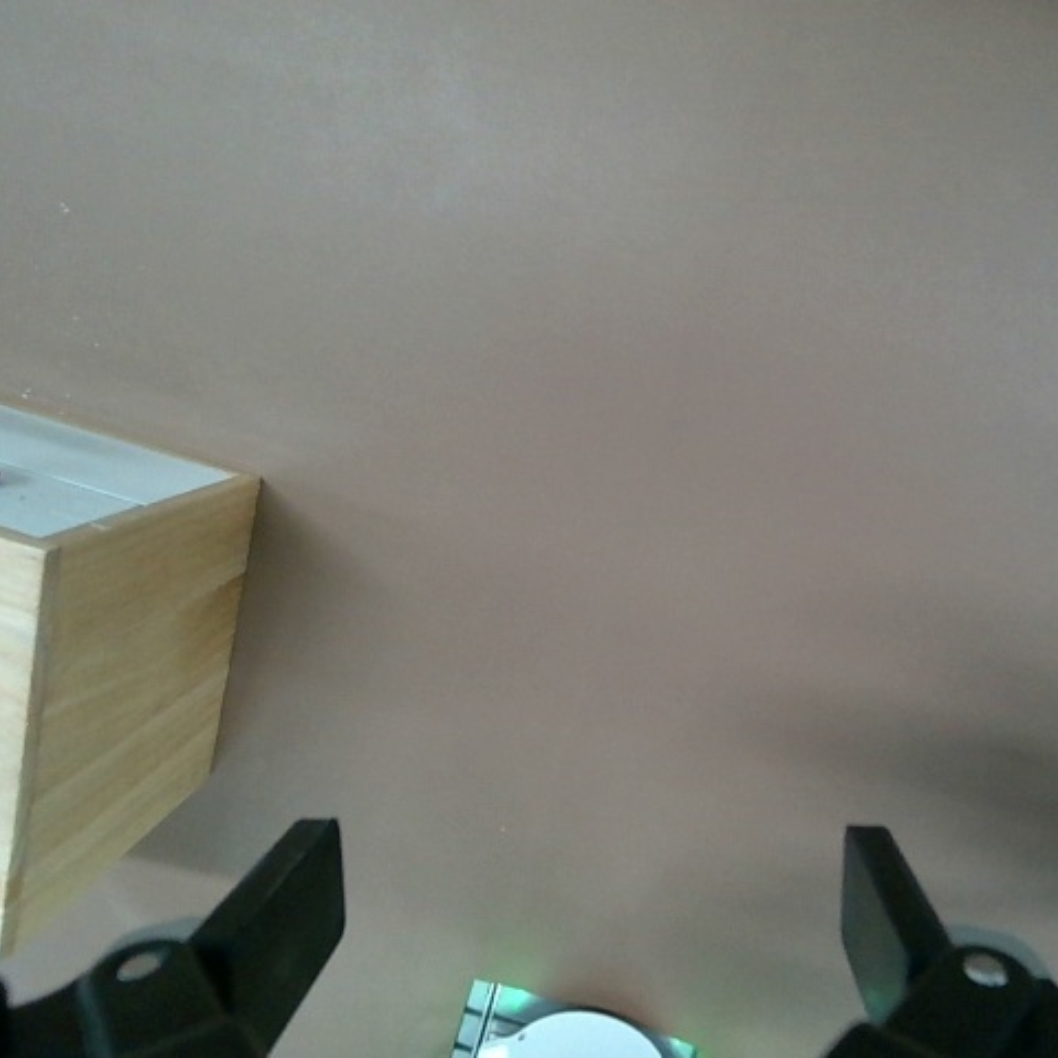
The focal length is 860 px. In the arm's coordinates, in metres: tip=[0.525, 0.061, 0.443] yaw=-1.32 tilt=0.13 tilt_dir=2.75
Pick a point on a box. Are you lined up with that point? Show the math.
Box: at (95, 563)
Spot straight below the gripper: (683, 483)
Gap right in the image ≈ -0.310 m
Gap up in the image ≈ -0.017 m
Image right, in the arm's axes = (cos(yaw), sin(yaw)) = (cos(-1.32), sin(-1.32)) = (0.248, -0.969)
Image up, in the arm's axes = (-sin(yaw), cos(yaw)) = (0.969, 0.248)
Move = gap right · image right + gap up · image up = -0.310 · (0.248, -0.969) + (-0.017) · (0.969, 0.248) = (-0.093, 0.296) m
New position = tip + move = (0.525, 0.061) + (-0.093, 0.296) = (0.432, 0.357) m
Length of the move = √((-0.093)² + 0.296²) = 0.310 m
Lined up (within 0.02 m)? 0.310 ≥ 0.02, so no
